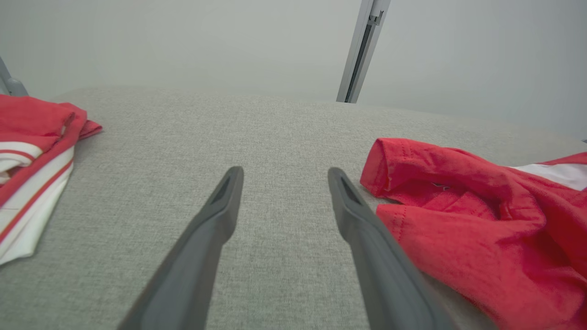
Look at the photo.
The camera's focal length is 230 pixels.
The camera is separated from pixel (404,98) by 717 mm.
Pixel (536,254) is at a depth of 147 mm.
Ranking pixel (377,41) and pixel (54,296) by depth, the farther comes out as pixel (377,41).
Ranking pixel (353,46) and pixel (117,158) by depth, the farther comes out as pixel (353,46).
